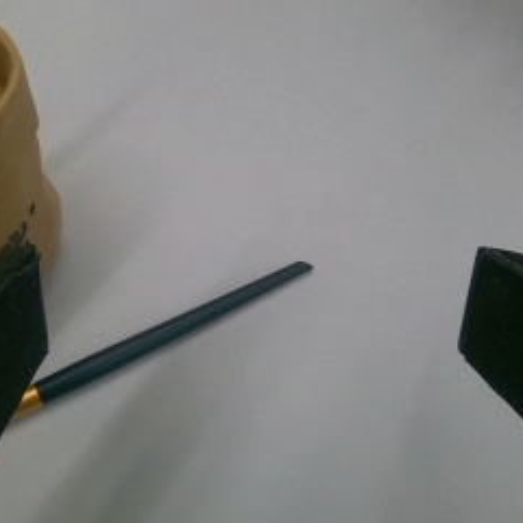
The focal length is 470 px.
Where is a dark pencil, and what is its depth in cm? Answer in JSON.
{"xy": [173, 332], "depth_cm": 16.4}
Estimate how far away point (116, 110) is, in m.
0.228
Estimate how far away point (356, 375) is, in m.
0.167
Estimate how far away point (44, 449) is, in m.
0.143
